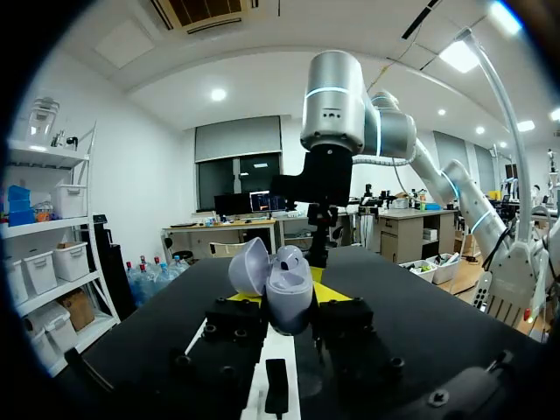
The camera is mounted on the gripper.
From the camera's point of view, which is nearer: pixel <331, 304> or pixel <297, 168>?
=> Pixel <331, 304>.
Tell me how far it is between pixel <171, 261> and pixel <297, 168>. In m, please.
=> Approximately 2.43 metres.
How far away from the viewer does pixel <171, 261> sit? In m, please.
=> Approximately 2.21 metres.
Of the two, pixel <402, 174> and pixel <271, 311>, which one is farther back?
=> Pixel <402, 174>.
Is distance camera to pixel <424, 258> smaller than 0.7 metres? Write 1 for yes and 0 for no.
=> 0
